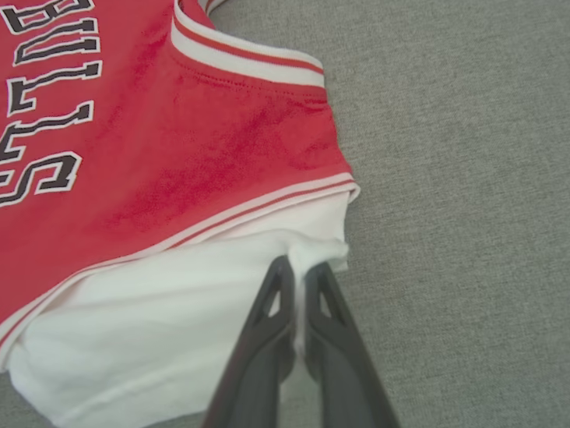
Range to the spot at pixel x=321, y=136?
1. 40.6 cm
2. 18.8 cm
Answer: 2. 18.8 cm
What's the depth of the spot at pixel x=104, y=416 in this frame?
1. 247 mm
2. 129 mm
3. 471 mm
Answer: 2. 129 mm
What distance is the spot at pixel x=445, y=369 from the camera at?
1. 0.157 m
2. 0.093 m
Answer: 1. 0.157 m
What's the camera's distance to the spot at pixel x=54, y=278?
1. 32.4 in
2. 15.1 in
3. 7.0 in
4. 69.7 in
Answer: 3. 7.0 in
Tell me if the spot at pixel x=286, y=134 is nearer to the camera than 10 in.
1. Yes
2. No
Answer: 1. Yes
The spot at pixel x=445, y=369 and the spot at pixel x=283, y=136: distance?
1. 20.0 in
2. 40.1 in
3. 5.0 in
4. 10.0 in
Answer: 3. 5.0 in
